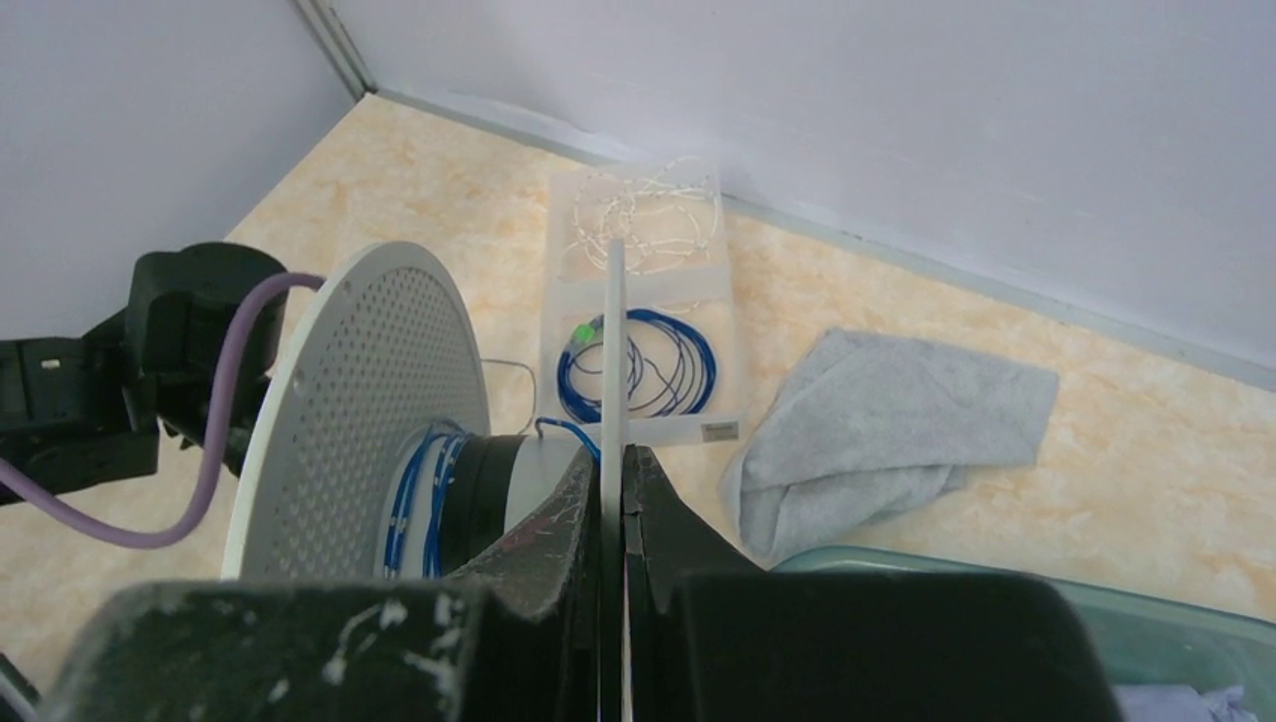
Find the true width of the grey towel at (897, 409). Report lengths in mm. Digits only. 153
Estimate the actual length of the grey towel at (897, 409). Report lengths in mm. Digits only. 271
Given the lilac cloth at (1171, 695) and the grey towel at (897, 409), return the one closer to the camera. lilac cloth
